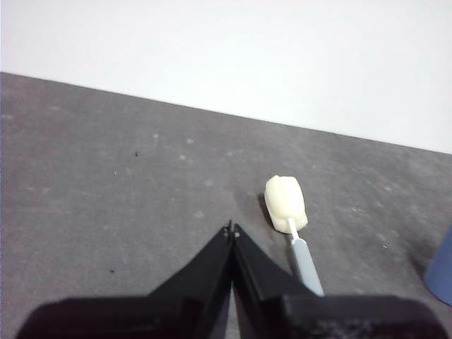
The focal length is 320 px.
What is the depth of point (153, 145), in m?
0.563
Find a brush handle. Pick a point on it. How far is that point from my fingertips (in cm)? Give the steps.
Where the fingertips would meet: pixel (231, 234), depth ≈ 13.3 cm
Brush handle: pixel (304, 263), depth ≈ 37.1 cm
Ahead = object depth - fingertip depth = 37.1 - 13.3 = 23.8 cm
Right of the fingertips ≈ 8.4 cm
Down from the fingertips ≈ 8.1 cm
Straight-line distance = √(ahead² + right² + down²) = √(23.8² + 8.4² + 8.1²) = 26.5 cm
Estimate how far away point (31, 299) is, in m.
0.270
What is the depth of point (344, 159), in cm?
73.4
